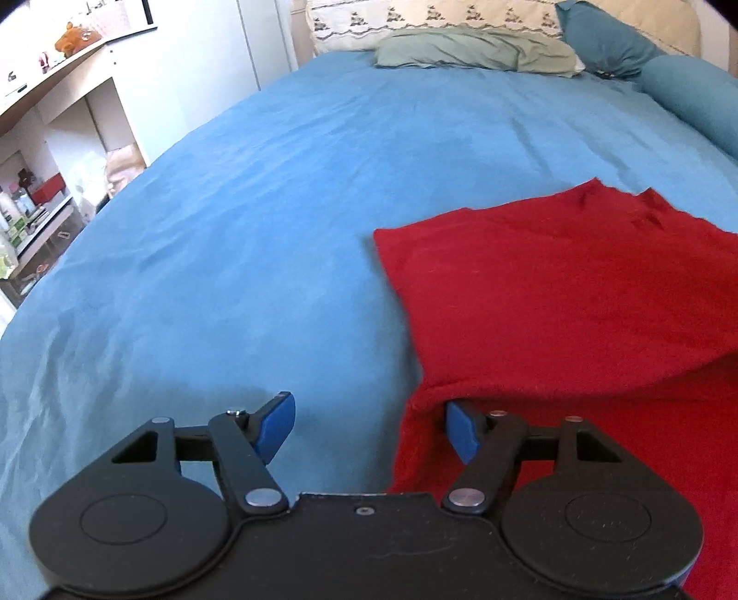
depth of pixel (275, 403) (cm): 12.0
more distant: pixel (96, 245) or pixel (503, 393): pixel (96, 245)
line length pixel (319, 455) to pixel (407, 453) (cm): 4.1
